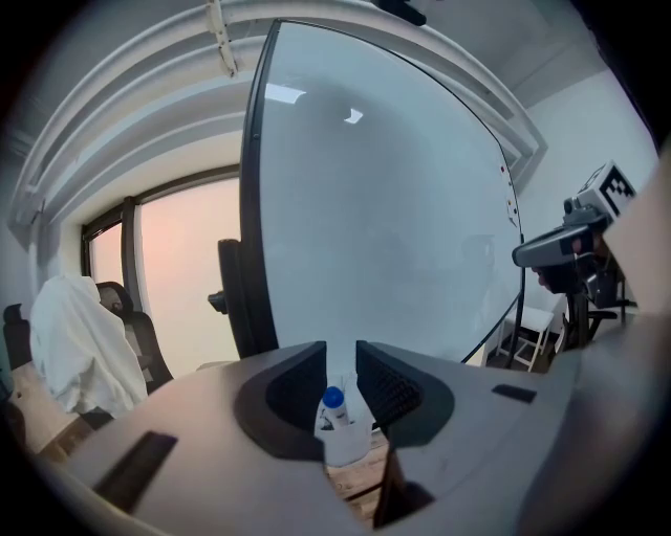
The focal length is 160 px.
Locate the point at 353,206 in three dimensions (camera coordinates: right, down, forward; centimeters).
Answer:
(1.8, -6.9, 17.5)

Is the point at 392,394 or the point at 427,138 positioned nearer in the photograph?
the point at 392,394

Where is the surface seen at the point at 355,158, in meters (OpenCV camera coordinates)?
(0.022, -0.136, 0.175)

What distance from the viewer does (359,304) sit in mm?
180

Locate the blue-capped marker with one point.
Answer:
[333, 405]

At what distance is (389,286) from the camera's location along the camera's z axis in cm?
19.6

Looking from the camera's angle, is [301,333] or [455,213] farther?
[455,213]

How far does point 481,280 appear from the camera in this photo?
0.317m

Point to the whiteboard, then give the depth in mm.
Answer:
(388,208), 193 mm

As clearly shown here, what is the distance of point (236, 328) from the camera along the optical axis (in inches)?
4.84

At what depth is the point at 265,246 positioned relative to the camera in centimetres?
14.3

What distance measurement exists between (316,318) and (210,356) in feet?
4.102

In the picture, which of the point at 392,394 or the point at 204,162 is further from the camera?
the point at 204,162

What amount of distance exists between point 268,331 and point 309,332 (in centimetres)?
4.2

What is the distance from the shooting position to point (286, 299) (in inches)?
5.93

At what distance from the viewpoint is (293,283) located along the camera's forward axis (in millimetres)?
153

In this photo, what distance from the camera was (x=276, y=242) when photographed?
146mm

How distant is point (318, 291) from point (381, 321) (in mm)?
93

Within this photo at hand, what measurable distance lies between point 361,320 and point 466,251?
0.901 ft
